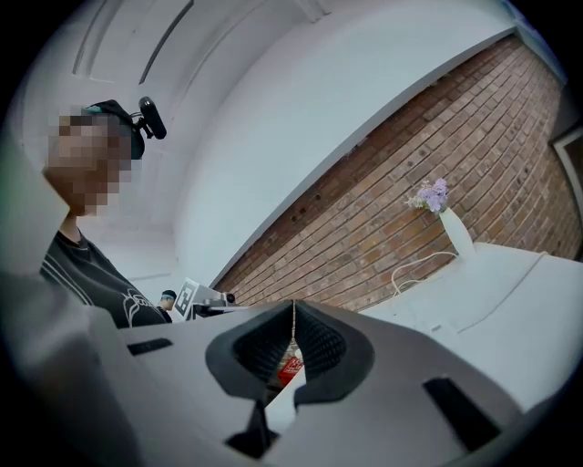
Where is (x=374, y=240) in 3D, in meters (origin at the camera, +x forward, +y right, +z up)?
(0.586, 0.377, -0.034)

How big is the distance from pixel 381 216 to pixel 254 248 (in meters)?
0.879

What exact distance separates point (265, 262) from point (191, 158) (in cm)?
188.6

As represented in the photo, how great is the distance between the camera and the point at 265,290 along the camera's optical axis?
1.005 m

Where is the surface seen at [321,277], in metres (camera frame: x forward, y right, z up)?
(0.747, 0.156, -0.251)

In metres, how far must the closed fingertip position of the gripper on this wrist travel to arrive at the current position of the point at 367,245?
0.614

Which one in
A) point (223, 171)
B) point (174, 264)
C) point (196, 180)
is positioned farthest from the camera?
point (174, 264)

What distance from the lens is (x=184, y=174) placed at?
1.703m

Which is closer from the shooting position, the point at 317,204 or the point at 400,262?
the point at 400,262

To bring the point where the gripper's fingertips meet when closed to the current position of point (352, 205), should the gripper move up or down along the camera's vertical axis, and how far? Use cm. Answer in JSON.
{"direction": "up", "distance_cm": 18.7}

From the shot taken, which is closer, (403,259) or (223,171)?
(403,259)

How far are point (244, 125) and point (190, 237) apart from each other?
4.892ft

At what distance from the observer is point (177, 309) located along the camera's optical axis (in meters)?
0.177

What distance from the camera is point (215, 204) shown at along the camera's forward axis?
1127mm

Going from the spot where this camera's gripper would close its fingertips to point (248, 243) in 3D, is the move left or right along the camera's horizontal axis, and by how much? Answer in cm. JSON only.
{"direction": "left", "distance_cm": 30.4}

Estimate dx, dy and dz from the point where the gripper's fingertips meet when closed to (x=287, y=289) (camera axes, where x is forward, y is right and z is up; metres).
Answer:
(0.777, -0.033, -0.325)

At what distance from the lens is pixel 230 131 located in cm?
101.0

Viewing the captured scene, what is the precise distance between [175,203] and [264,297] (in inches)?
92.92

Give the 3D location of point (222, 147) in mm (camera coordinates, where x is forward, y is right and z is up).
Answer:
(1080, -654, 793)

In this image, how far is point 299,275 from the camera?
32.59 inches

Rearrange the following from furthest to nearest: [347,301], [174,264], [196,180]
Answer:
[174,264], [196,180], [347,301]

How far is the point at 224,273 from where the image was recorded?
1210 mm

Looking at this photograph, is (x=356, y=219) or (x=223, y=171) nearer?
(x=356, y=219)

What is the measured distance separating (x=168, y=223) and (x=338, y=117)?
321.5 cm

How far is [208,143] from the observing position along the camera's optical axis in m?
1.291

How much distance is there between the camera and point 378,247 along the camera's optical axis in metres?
0.577

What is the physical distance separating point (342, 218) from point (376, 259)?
0.256 m
